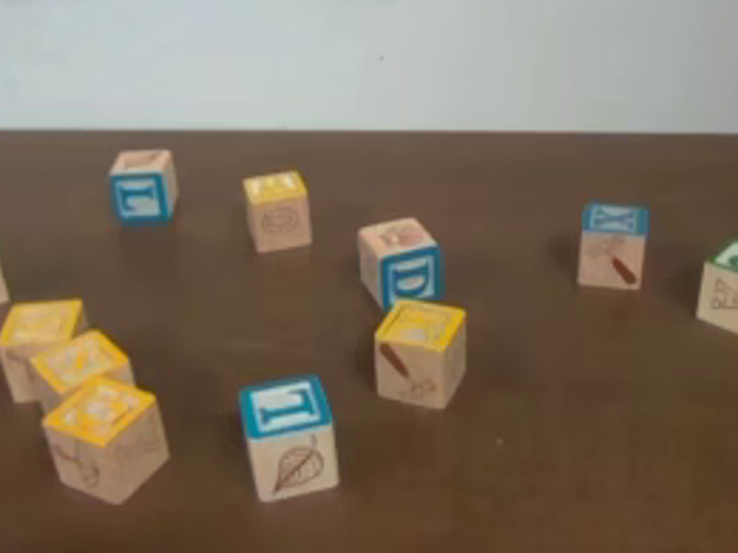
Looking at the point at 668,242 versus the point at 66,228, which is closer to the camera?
the point at 668,242

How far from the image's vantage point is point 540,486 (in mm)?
341

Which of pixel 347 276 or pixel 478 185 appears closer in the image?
pixel 347 276

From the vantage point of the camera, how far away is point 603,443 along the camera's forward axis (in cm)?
35.9

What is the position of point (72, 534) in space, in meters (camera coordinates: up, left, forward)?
(-0.092, 0.105, 0.333)

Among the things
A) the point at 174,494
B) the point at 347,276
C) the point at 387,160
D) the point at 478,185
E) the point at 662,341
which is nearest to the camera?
the point at 174,494

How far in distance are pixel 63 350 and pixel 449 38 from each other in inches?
13.48

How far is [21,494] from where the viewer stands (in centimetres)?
35.2

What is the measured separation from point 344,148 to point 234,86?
3.67 inches

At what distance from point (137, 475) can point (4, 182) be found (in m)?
0.316

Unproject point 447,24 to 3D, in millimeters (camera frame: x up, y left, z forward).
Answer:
(166, -51, 597)

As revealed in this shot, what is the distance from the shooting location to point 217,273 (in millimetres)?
486

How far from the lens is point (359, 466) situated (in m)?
0.355

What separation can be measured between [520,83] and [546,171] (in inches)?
2.94

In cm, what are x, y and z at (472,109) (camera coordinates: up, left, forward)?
(11.5, -7.1, 62.8)

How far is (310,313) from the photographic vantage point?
449mm

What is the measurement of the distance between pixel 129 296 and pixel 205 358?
0.243ft

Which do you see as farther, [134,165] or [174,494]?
[134,165]

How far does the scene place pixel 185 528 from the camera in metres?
0.333

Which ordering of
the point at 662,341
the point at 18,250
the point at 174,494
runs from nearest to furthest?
the point at 174,494 < the point at 662,341 < the point at 18,250

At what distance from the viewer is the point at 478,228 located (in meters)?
0.514

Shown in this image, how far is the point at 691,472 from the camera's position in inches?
13.50

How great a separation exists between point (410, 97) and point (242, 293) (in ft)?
0.742
